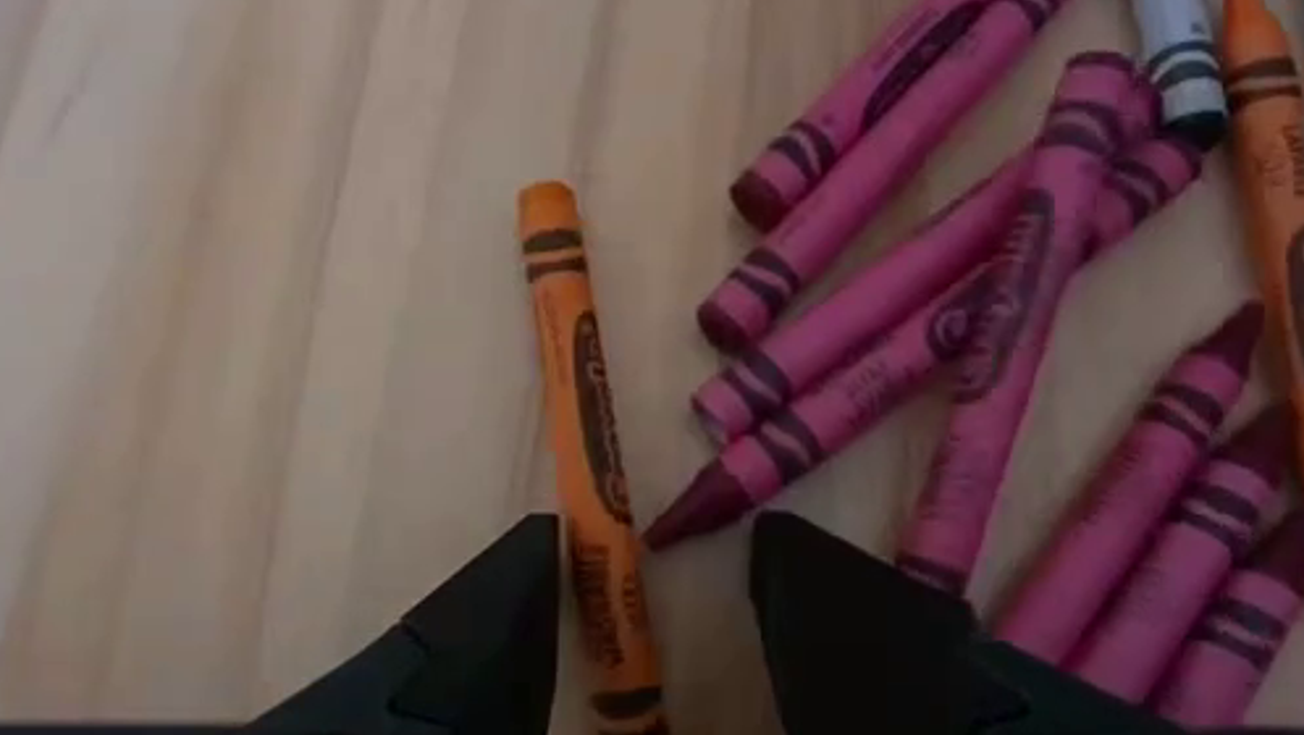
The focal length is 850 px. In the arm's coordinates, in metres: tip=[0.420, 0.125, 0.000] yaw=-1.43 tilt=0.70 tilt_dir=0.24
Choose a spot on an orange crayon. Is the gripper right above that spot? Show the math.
Orange crayon: at (1302, 269)
Spot straight below the gripper: (676, 554)
Gap right in the picture ≈ 0.084 m
Gap up in the picture ≈ 0.035 m
Picture right, in the arm's axes = (cos(yaw), sin(yaw)) = (cos(-1.43), sin(-1.43)) = (0.140, -0.990)
Picture up, in the arm's axes = (-sin(yaw), cos(yaw)) = (0.990, 0.140)
Move = gap right × picture right + gap up × picture up = 0.084 × (0.140, -0.990) + 0.035 × (0.990, 0.140) = (0.046, -0.078) m
Goal = tip + move = (0.420, 0.125) + (0.046, -0.078) = (0.466, 0.047) m
Length of the move = √(0.046² + (-0.078)²) = 0.091 m
Lined up (within 0.02 m)? 0.091 ≥ 0.02, so no
